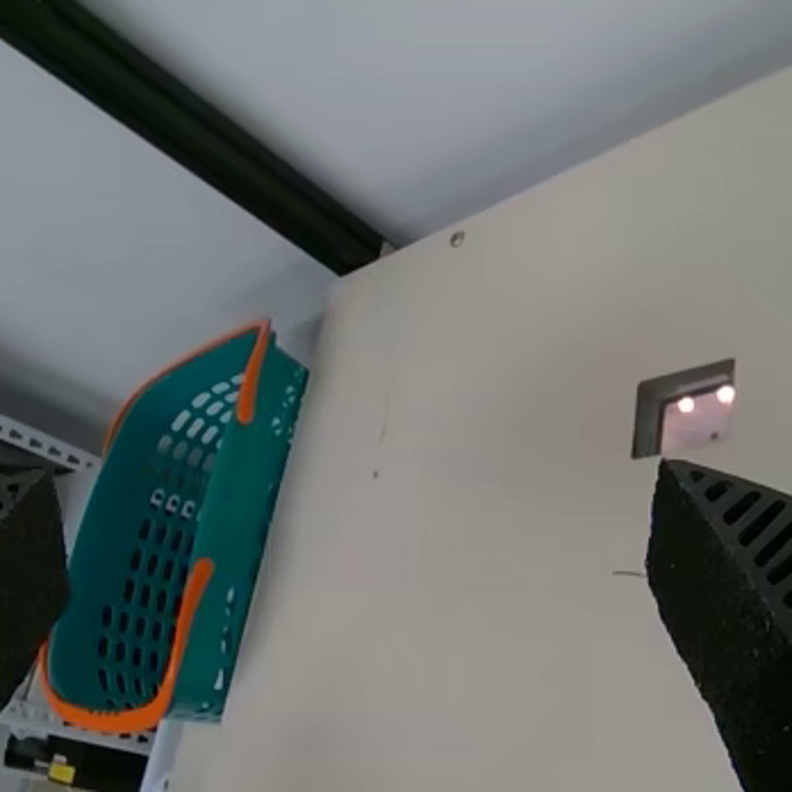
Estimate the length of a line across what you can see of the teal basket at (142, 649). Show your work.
Physical span: about 38.3 cm
Opposite edges: (120, 731), (218, 343)
Apparent span = sqrt((218 - 120)^2 + (731 - 343)^2) = 400 px
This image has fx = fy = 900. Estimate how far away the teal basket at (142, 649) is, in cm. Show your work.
Depth = focal length * physical span / apparent span = 900 * 38.3 / 400 = 86.2 cm
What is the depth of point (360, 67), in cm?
66.5
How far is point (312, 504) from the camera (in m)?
0.74
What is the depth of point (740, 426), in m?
0.47
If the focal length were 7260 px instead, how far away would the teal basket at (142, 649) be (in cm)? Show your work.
Depth = focal length * physical span / apparent span = 7260 * 38.3 / 400 = 695.1 cm
